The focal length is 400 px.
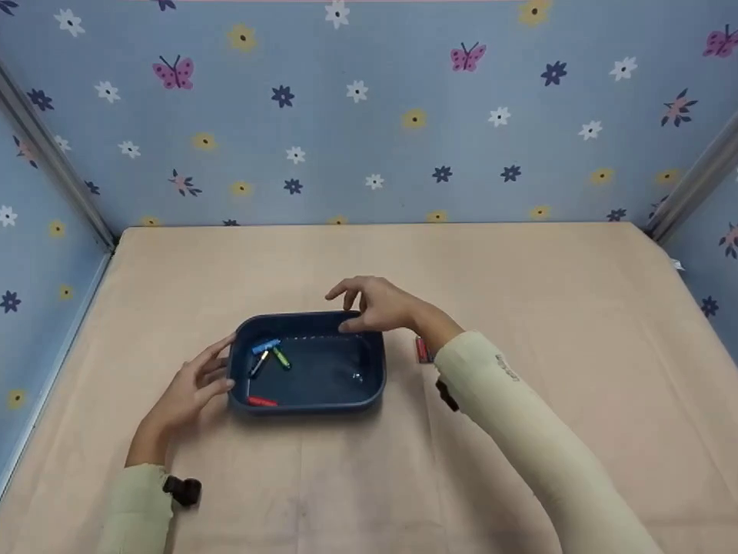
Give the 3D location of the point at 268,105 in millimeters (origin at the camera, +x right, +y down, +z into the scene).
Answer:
(-172, -293, 685)

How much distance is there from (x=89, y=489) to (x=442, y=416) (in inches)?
20.92

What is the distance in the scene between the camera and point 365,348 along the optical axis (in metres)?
0.688

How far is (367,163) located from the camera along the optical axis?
783 millimetres

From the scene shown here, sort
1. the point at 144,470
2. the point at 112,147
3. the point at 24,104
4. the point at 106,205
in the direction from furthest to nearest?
the point at 106,205 → the point at 112,147 → the point at 24,104 → the point at 144,470

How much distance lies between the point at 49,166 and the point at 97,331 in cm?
31.6

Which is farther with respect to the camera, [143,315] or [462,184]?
[462,184]

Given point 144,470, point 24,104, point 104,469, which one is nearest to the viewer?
point 144,470

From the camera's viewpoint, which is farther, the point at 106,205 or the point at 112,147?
the point at 106,205

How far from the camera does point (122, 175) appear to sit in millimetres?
772

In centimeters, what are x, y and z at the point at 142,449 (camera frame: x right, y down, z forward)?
(-29.6, 22.6, 50.6)

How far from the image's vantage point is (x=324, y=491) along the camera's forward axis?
56.8 centimetres

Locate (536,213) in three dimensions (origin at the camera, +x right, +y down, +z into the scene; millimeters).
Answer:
(352, -134, 890)

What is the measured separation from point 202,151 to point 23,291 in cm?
40.0

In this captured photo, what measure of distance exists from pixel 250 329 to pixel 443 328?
1.171 ft

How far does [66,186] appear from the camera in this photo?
0.736 m

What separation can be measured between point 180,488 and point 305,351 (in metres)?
0.280

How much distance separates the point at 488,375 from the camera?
0.447 m

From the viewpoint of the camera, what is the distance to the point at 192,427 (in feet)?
2.017

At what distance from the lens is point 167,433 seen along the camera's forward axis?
21.19 inches

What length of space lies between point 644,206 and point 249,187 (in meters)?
0.816

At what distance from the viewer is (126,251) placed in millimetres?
821

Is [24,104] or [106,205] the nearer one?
[24,104]
